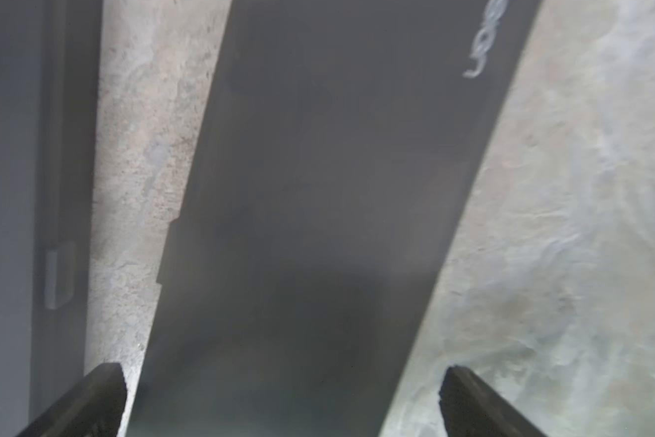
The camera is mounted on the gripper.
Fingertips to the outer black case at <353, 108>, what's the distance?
It measures 0.076 m.
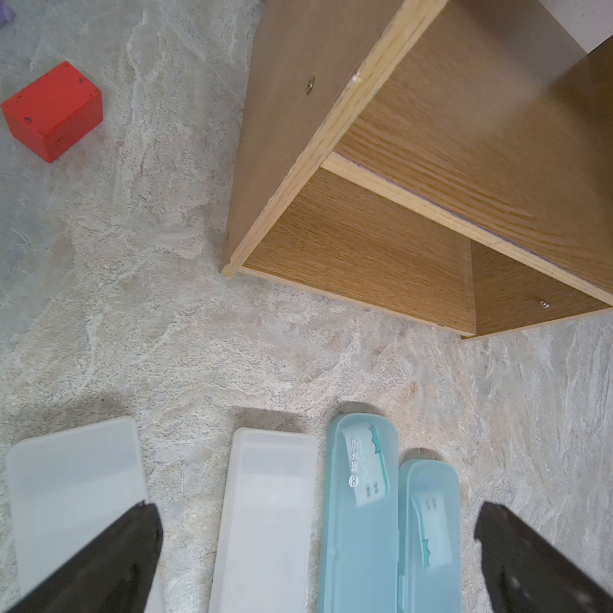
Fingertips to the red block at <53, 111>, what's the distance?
It measures 0.292 m.
